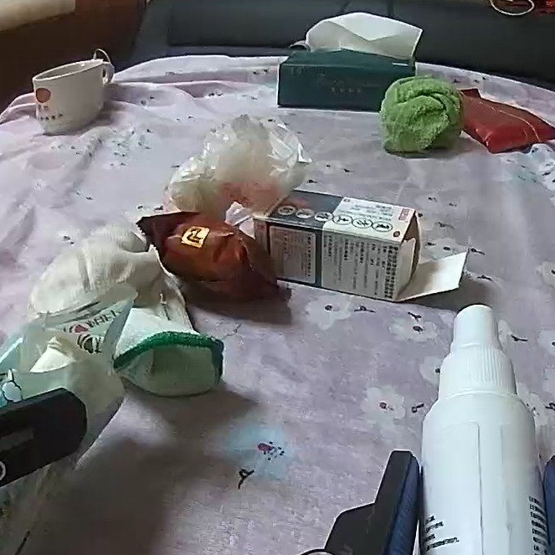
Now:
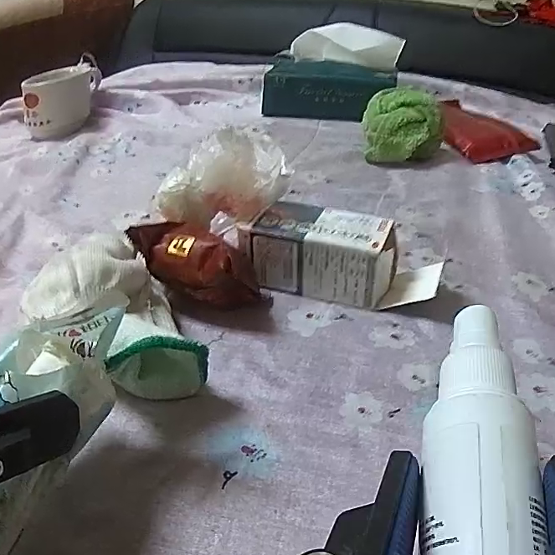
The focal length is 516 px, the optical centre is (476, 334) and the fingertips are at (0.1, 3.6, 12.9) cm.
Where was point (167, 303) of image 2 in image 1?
[181, 297]
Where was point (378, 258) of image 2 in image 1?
[400, 248]
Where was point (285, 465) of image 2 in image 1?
[303, 464]
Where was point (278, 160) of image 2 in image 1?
[295, 148]
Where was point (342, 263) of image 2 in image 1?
[362, 253]
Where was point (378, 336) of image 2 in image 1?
[400, 328]
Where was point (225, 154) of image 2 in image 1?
[240, 143]
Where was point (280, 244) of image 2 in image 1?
[298, 234]
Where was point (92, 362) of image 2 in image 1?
[99, 358]
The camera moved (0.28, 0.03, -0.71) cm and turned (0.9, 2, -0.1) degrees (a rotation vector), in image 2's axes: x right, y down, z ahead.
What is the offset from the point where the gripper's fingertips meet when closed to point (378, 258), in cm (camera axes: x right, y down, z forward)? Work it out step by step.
Match in image 1: (400, 248)
Lens distortion: small
Corrected for the turn = (400, 248) rotated by (-0.9, -2, 0.1) degrees = (382, 256)
Shift in x = 382 - 378 = 4 px, too small to triangulate
Depth by eye ≈ 23.6 cm
Right of the camera ≈ -4.6 cm
Down from the camera ≈ -3.6 cm
Offset = (right, down, depth) - fingertips = (-4.6, -3.6, 23.6) - (0.1, 3.6, 12.9) = (-4.7, -7.2, 10.7) cm
Between the fingers? no
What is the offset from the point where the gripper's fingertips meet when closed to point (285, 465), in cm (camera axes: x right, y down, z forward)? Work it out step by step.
Match in image 1: (303, 464)
Lens distortion: too large to triangulate
Depth by eye ≈ 17.1 cm
Right of the camera ≈ -6.8 cm
Down from the camera ≈ 4.7 cm
Offset = (right, down, depth) - fingertips = (-6.8, 4.7, 17.1) - (0.1, 3.6, 12.9) = (-6.9, 1.1, 4.2) cm
Between the fingers? no
